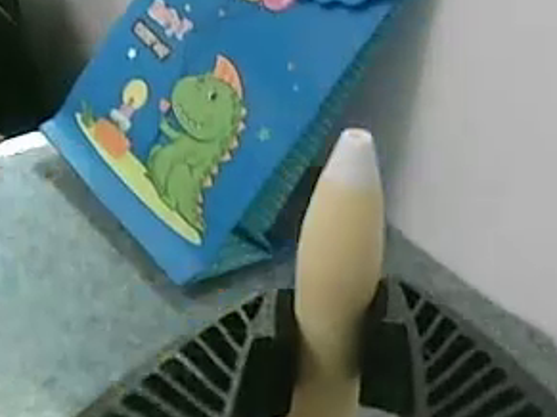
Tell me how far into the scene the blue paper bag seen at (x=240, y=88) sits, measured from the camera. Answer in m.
0.553
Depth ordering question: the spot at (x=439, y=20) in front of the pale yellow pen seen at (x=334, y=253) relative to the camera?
No
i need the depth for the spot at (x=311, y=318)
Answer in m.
0.127
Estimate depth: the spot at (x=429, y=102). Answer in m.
0.544
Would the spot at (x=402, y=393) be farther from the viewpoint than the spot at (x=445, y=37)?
No
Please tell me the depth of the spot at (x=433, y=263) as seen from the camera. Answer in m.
0.584
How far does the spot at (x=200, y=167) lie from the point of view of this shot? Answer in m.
0.561
